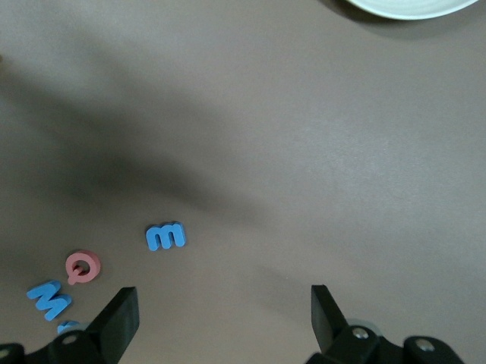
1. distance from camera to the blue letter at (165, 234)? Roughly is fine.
I'd say 29 cm.
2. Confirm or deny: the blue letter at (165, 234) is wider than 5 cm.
No
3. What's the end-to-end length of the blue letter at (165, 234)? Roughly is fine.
That's around 4 cm.
